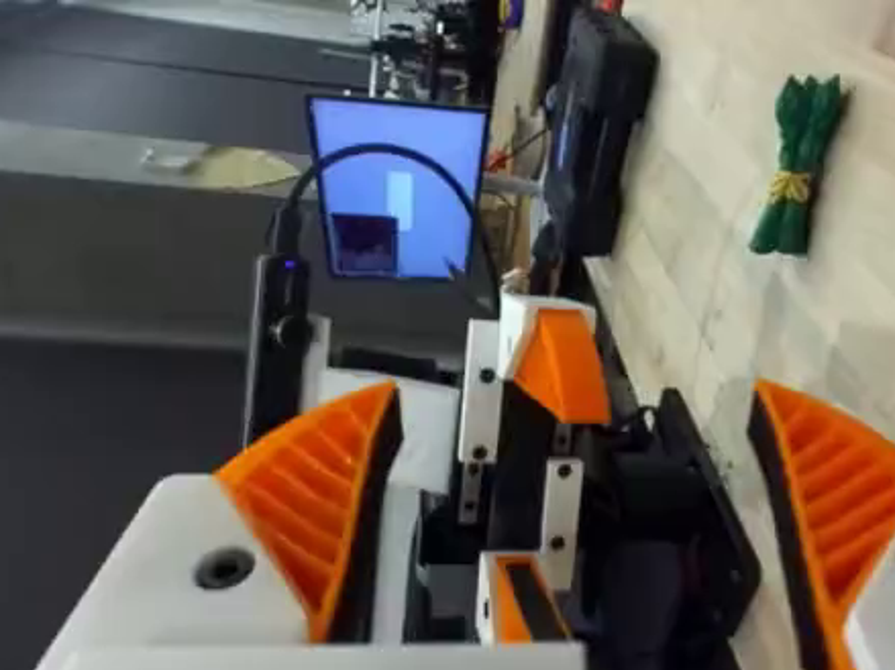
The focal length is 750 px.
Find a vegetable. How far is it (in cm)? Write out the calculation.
Position in the image: (802, 131)
Edge pixels: (771, 253), (817, 78)
Size in pixels = sqrt((817 - 771)^2 + (253 - 78)^2) = 181 px
True size: about 9.9 cm
Depth = focal length * true size / size in pixels = 750 * 9.9 / 181 = 41.0 cm
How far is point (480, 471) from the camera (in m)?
0.388
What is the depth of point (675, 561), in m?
0.545
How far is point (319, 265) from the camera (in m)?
3.552
